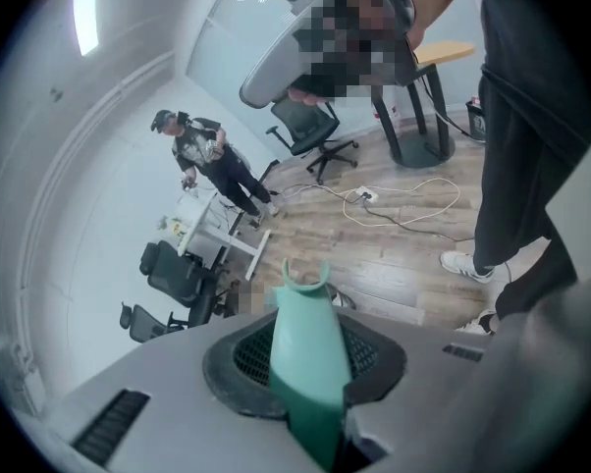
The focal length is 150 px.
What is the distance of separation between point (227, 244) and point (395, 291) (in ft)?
7.384

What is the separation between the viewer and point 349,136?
5.504ft

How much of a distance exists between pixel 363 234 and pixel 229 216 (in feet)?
7.519

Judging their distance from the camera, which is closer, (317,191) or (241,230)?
(317,191)

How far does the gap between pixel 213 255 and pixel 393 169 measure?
107.26 inches

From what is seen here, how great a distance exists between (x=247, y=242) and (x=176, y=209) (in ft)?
3.313

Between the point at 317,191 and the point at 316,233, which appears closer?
the point at 316,233

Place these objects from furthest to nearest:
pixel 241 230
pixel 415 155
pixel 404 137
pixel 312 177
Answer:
pixel 241 230 > pixel 312 177 > pixel 404 137 > pixel 415 155

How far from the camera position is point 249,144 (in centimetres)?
250.7

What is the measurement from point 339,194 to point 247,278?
1242 millimetres

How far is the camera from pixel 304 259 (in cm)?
119.3

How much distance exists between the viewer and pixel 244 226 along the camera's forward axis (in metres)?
2.357

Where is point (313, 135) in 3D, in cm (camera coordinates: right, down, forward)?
(16.4, -94.4, 122.0)

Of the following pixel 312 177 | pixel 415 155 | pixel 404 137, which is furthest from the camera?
pixel 312 177

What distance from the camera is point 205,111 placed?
1860mm

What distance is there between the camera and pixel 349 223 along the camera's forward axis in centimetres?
107.8

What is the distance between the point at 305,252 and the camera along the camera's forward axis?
122.7 cm

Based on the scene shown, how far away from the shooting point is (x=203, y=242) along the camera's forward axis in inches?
87.58

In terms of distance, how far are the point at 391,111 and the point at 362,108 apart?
1.519 ft

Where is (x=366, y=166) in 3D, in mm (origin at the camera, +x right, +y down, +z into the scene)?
(673, -670, 1242)

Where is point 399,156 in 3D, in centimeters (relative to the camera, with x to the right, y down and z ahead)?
(89.0, -69.4, 102.2)

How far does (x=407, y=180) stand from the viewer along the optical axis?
90.6 cm

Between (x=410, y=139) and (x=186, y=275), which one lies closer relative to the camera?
(x=410, y=139)
